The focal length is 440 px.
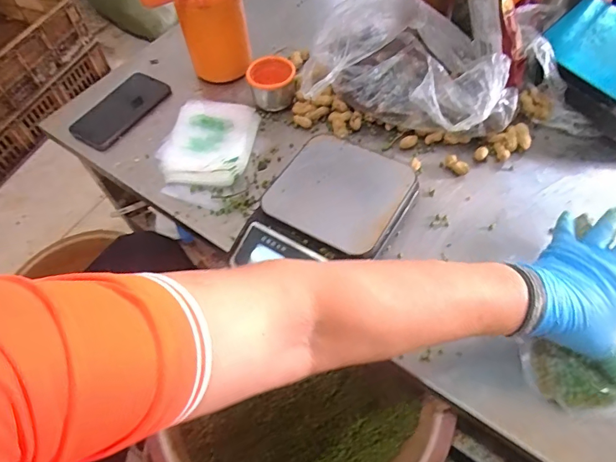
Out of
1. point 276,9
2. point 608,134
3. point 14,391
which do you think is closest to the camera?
point 14,391

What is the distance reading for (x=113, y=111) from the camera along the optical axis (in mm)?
699

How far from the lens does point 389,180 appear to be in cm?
51.3

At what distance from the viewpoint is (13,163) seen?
1.338 m

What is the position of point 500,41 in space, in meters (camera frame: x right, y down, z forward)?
(0.247, -0.243, 0.562)

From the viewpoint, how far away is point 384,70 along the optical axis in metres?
0.619

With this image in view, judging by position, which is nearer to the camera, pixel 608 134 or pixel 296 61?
pixel 608 134

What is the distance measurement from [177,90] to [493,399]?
655 millimetres

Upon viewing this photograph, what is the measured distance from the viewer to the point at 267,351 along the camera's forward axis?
10.23 inches

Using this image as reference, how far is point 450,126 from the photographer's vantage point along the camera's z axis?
562mm

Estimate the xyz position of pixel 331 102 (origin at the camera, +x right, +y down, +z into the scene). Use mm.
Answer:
(35, -191, 647)

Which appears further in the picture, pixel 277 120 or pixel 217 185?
pixel 277 120

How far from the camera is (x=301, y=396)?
572mm

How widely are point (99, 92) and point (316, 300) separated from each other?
618mm

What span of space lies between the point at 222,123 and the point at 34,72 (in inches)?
39.01

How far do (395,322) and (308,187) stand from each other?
259 mm

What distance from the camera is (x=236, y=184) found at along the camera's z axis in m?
0.586

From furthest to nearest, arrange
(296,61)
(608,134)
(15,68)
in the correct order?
(15,68)
(296,61)
(608,134)

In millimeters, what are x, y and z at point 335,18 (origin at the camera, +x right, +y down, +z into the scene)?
(37, -285, 584)

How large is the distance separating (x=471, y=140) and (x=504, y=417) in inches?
14.18

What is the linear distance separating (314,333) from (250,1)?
0.767m

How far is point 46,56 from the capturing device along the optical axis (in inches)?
51.48
